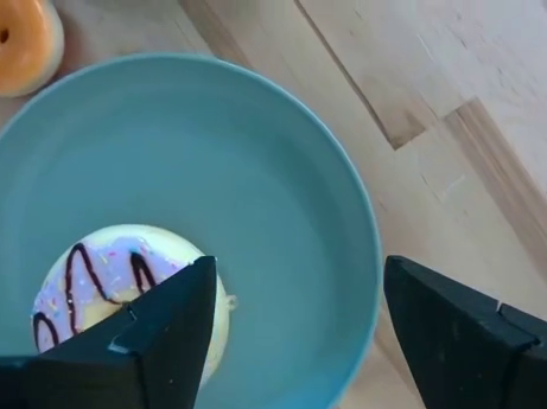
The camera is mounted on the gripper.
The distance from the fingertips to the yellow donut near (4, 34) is 17 centimeters.
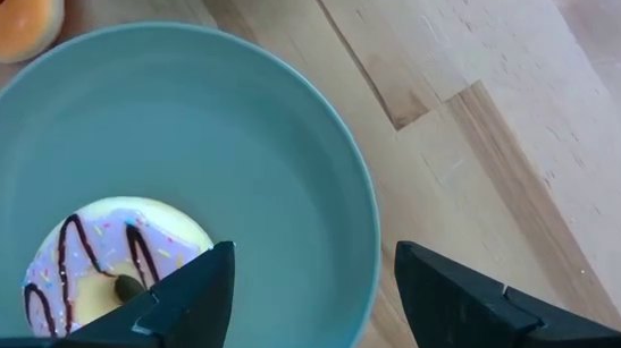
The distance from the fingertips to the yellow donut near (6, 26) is 16 centimeters.
